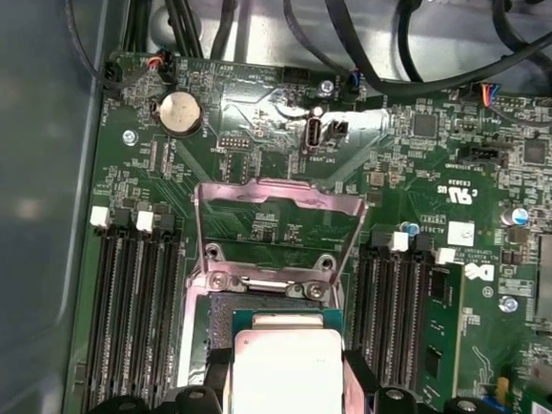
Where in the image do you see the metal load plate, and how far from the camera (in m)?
[276,203], 0.187 m

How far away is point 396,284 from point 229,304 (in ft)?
0.26

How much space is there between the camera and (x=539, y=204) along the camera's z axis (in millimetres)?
194

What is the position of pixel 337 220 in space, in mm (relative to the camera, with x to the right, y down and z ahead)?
(30, 7, 188)

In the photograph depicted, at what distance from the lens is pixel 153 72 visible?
188 mm

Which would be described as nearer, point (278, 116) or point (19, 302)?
point (19, 302)

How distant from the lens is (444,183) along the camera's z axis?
0.631 ft

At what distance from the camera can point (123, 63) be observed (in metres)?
0.19

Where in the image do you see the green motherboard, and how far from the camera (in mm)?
[249, 126], 188 mm

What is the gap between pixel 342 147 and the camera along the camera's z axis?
0.19m

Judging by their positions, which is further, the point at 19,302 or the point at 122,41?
the point at 122,41

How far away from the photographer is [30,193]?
13.9 cm

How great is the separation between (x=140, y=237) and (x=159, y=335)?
4.7cm

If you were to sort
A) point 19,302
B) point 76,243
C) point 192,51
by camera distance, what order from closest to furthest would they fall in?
point 19,302, point 76,243, point 192,51

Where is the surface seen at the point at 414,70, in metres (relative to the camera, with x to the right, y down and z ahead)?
(0.072, -0.071, 0.198)

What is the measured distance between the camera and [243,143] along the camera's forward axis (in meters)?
0.19

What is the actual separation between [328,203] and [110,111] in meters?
0.12

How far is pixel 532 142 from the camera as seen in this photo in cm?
19.6

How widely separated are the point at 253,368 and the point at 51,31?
0.15 meters
